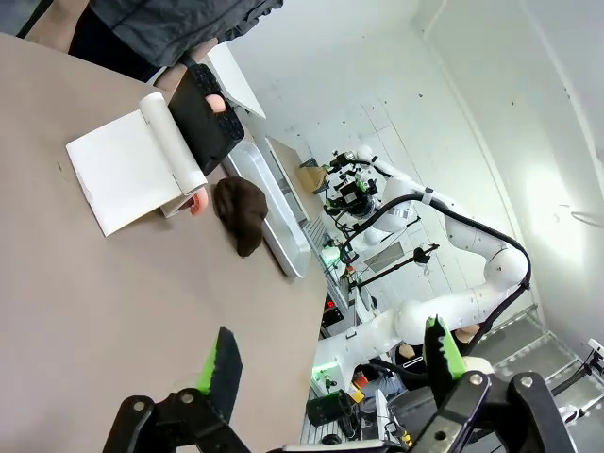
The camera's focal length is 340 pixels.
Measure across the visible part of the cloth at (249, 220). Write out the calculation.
True size ~ 13.5 cm
Edge pixels: (226, 177), (262, 244)
Apparent size = sqrt((262 - 226)**2 + (244 - 177)**2) = 76 px
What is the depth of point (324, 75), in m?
3.722
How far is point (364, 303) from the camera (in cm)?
261.2
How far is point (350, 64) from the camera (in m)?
3.638
